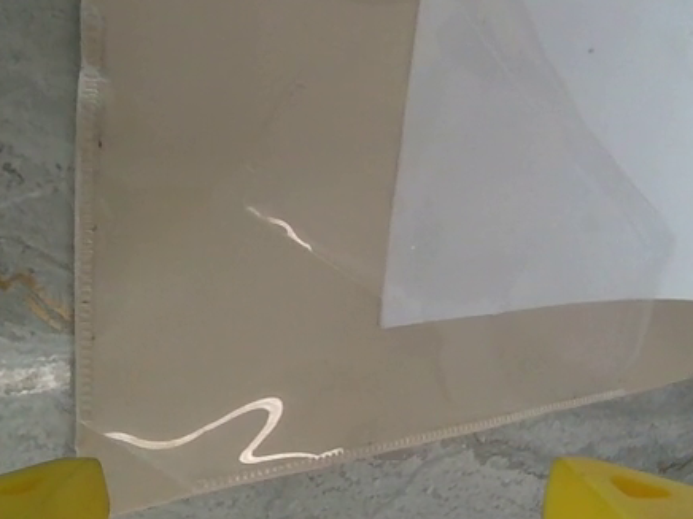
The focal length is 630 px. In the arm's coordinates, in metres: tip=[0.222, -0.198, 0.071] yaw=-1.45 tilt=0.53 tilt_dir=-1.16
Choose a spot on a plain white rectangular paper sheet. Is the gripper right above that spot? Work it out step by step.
Plain white rectangular paper sheet: at (611, 118)
Spot straight below the gripper: (197, 345)
Offset right in the picture ≈ 0.130 m
Offset up in the picture ≈ 0.046 m
Picture right, in the arm's axes = (cos(yaw), sin(yaw)) = (cos(-1.45), sin(-1.45)) = (0.121, -0.993)
Picture up, in the arm's axes = (-sin(yaw), cos(yaw)) = (0.993, 0.121)
Move = offset right × picture right + offset up × picture up = 0.130 × (0.121, -0.993) + 0.046 × (0.993, 0.121) = (0.061, -0.124) m
Target = tip + move = (0.222, -0.198) + (0.061, -0.124) = (0.283, -0.322) m
Length of the move = √(0.061² + (-0.124)²) = 0.138 m
Lined up (within 0.02 m)? 0.138 ≥ 0.02, so no
